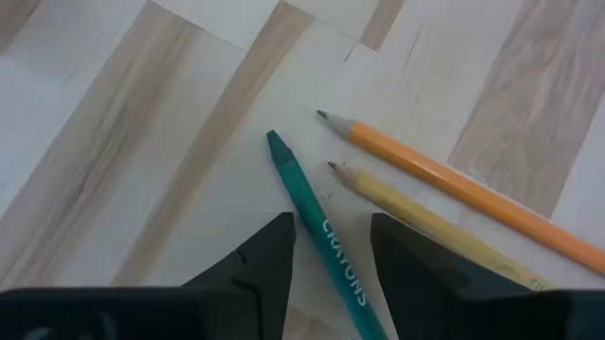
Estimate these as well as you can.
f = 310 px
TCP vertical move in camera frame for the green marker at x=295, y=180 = Up.
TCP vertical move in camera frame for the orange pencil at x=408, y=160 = Up.
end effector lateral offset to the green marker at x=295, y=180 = Left 1.3cm.
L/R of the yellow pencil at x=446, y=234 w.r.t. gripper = Right.
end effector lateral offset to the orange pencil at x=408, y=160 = Right 3.0cm.
